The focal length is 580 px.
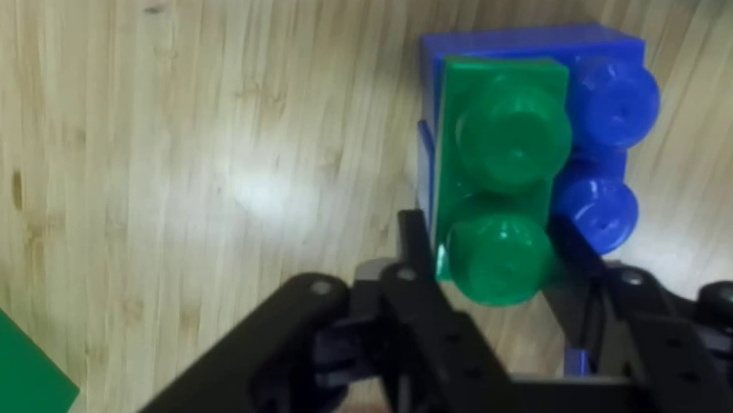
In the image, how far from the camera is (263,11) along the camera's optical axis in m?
0.198

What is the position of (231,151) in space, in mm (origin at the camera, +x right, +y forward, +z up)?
(-51, 219, 21)

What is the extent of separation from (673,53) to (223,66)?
16.2cm

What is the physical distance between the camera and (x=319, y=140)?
8.54 inches

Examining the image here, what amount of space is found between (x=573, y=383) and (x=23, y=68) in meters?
0.206

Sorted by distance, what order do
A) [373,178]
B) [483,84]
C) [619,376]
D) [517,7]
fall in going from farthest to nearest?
[373,178] > [517,7] > [483,84] > [619,376]

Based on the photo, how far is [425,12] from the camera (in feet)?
0.647

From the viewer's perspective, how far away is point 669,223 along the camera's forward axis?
0.757ft

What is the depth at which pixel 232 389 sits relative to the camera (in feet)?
0.300

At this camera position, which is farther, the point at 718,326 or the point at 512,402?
the point at 718,326

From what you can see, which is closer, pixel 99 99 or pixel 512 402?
pixel 512 402

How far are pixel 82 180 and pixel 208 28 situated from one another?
0.078m

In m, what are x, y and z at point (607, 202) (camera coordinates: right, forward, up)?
(0.070, 0.166, 0.001)

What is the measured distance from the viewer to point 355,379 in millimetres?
123

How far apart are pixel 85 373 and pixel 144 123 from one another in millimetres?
122

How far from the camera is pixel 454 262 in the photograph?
0.503 feet

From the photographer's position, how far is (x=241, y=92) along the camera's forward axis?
20.9cm
